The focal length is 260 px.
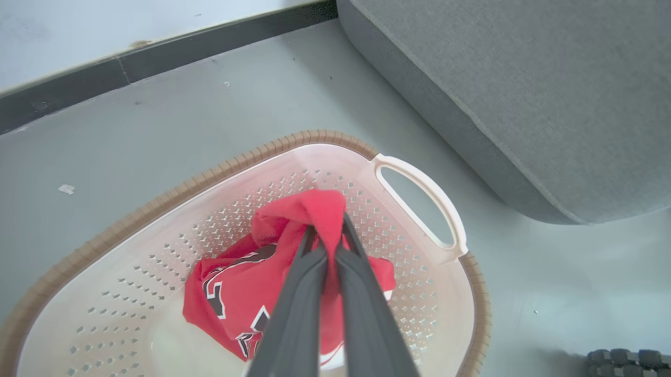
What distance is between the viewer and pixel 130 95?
0.36 m

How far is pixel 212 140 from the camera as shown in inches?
14.81

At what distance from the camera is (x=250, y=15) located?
424 millimetres

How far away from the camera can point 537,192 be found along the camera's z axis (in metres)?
0.34

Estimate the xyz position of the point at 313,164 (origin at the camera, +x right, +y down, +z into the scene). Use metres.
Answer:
(-0.021, -0.018, 0.252)

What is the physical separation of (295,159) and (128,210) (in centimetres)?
22.1

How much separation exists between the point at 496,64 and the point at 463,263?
0.792 feet

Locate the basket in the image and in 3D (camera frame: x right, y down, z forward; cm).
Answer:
(314,136), at (-1.8, -4.1, 22.4)

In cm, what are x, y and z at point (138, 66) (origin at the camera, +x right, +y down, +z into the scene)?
(-28.6, -17.0, 36.2)

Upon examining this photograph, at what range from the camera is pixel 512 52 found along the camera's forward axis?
281 millimetres

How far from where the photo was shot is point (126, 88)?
1.193 feet

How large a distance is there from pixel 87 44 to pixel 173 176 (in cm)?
19.1

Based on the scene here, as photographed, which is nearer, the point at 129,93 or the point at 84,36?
the point at 84,36

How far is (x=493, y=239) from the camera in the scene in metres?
0.40

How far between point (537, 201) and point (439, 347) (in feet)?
0.85

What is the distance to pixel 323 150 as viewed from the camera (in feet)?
0.79

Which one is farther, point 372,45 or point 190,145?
point 372,45
